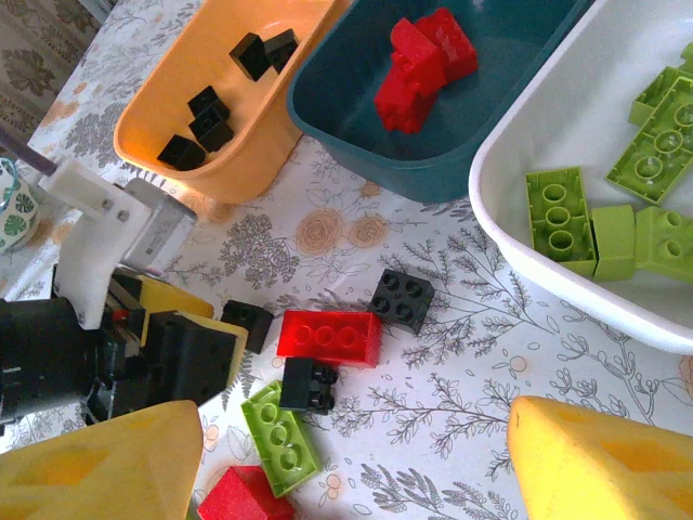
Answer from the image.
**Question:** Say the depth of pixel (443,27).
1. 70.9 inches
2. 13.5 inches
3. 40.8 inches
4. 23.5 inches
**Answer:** 2.

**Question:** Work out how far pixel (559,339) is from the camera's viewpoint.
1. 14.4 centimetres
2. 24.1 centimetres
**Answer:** 2.

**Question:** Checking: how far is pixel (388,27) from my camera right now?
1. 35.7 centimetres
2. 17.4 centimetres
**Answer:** 1.

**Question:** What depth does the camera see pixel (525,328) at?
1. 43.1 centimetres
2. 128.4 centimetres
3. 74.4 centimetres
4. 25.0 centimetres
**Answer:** 4.

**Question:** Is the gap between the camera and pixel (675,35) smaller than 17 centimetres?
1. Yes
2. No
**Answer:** 2.

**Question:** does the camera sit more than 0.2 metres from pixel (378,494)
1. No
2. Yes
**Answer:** 2.

